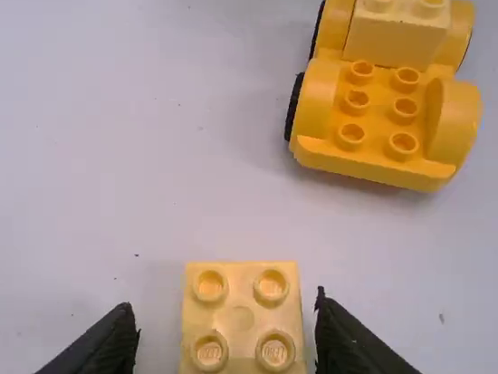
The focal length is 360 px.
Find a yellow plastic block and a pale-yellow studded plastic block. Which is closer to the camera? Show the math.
Yellow plastic block: pixel (400, 20), depth ≈ 12.1 cm
Pale-yellow studded plastic block: pixel (241, 350), depth ≈ 8.7 cm
Comparison: 8.7 < 12.1
Answer: pale-yellow studded plastic block
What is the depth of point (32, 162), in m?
0.15
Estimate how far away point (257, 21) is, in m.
0.19
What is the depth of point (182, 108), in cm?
16.0
